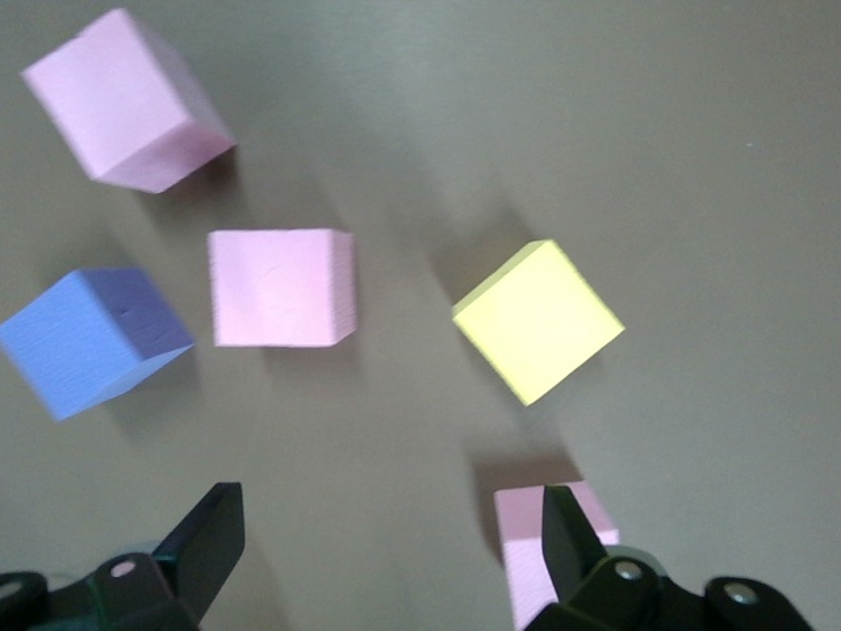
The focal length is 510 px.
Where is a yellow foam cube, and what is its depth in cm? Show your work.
Position in the image: (535, 318)
Opposite edges: (488, 359), (584, 280)
Size in pixels = sqrt((584 - 488)^2 + (359 - 280)^2) = 124 px
Physical size ≈ 6.3 cm
Depth = focal length * physical size / size in pixels = 510 * 6.3 / 124 = 25.9 cm
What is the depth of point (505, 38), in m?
0.301
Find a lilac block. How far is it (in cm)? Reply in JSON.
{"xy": [518, 506], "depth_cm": 31.0}
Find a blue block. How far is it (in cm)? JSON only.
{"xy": [100, 329], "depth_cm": 26.9}
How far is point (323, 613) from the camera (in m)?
0.348
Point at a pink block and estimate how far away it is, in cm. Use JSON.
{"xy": [118, 91], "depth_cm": 25.4}
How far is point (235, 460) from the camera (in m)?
0.338
